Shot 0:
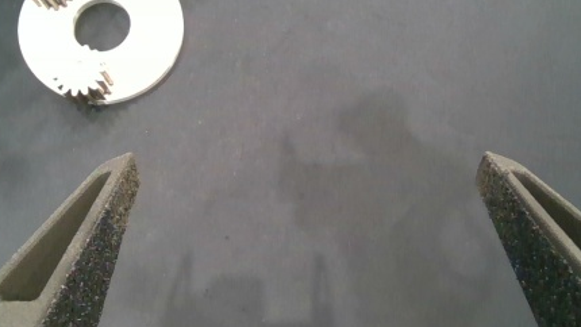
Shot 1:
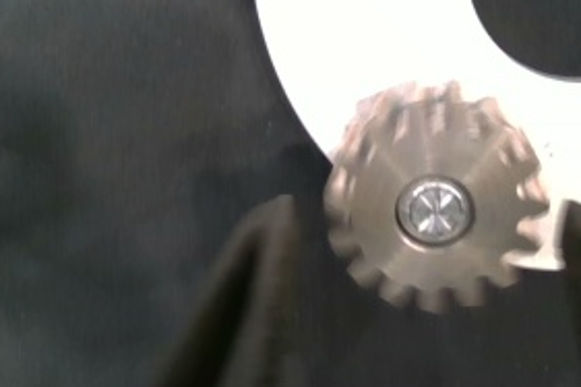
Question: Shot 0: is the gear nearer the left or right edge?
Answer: Left

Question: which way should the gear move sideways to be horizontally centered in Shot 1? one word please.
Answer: Left

